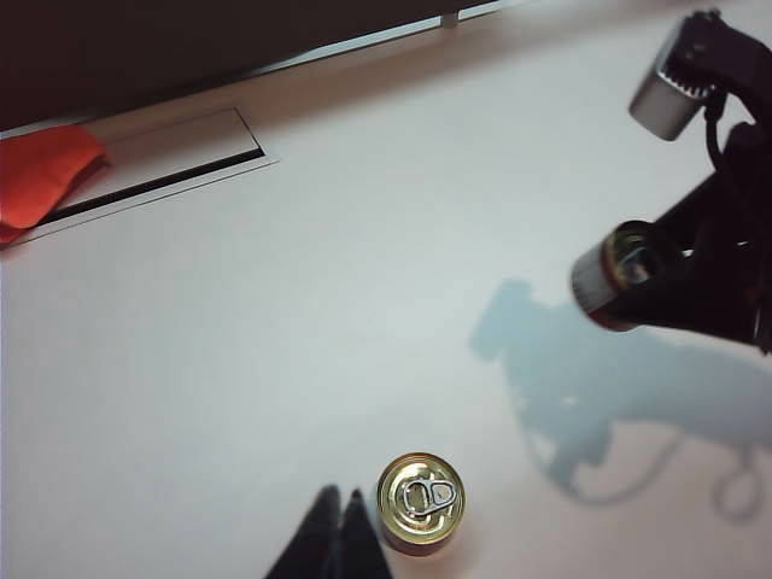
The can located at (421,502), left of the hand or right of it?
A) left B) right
B
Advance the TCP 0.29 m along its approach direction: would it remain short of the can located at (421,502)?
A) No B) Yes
A
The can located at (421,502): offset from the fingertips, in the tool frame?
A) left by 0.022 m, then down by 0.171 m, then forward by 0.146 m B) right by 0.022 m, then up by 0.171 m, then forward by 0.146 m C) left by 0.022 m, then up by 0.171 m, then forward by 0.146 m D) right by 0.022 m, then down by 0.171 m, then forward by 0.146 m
D
